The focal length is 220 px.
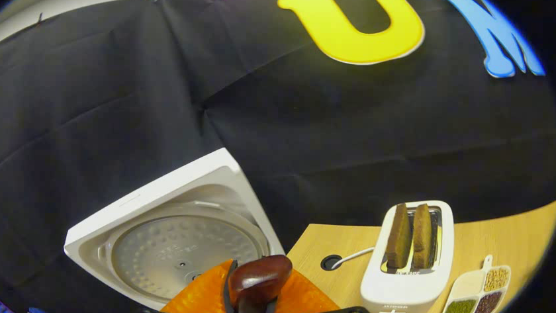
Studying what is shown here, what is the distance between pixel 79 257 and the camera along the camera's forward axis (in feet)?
0.39

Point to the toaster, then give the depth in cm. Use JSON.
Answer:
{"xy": [405, 271], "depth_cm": 20.6}

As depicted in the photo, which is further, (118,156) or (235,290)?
(118,156)

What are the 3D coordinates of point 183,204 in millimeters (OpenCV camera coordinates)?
(-87, 50, 177)

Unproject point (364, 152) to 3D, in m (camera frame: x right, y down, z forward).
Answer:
(0.221, -0.014, 0.513)

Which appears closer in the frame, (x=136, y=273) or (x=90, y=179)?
(x=136, y=273)

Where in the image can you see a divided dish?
[474, 301]

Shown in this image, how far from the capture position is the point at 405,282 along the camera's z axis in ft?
0.62

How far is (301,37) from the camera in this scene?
0.46 m

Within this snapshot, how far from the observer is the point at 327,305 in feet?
0.25

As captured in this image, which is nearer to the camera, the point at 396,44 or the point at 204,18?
the point at 396,44

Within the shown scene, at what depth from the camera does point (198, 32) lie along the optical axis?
527mm

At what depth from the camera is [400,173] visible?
1.569 feet

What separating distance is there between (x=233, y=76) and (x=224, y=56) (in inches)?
3.04

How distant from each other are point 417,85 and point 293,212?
577mm

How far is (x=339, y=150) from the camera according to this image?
0.55m

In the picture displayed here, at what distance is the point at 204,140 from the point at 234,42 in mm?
382

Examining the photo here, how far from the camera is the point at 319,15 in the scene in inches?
15.98

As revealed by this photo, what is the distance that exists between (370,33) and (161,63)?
0.62 m

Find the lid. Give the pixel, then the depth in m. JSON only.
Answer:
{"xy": [173, 245], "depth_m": 0.189}
